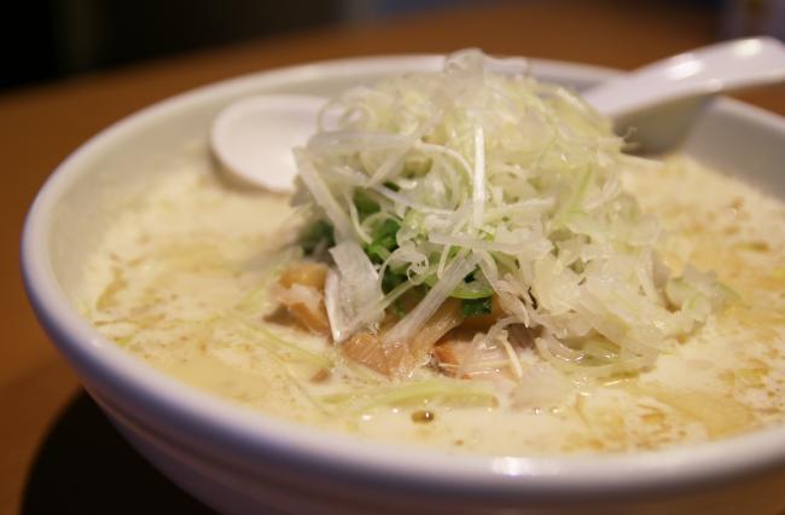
Operator: Which is the closer of the two, the shredded cabbage or the surface at (629, 123)?
Robot: the shredded cabbage
Operator: Where along the depth axis is the surface at (114, 308), counting from the camera? A rough figure will do.
Robot: 278 millimetres
Operator: If I'm looking through this camera, how far away is the surface at (384, 362)? A rough figure will do.
Robot: 254 millimetres
Operator: what is distance between the shredded cabbage at (495, 217) and the surface at (227, 354)
A rough figure will do.
Robot: 65 millimetres
Operator: Quick check: how far is the surface at (629, 123) from the surface at (114, 308)? A rough figure will do.
Robot: 165 millimetres
